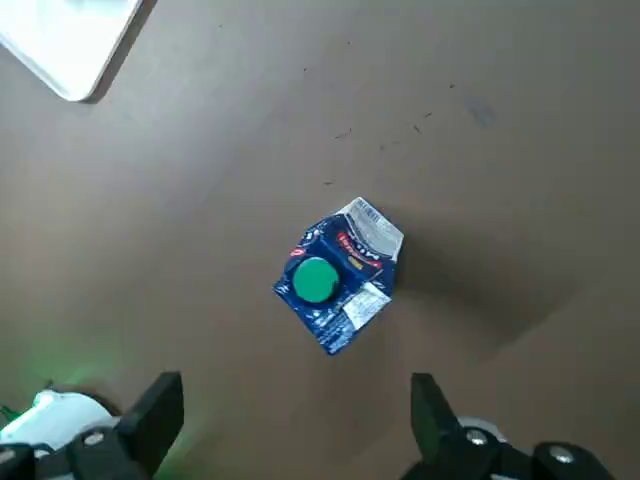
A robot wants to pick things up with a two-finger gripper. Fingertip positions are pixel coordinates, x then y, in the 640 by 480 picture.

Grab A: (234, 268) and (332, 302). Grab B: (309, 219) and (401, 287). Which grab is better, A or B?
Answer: B

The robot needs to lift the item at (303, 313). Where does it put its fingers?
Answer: [[275, 275], [377, 318]]

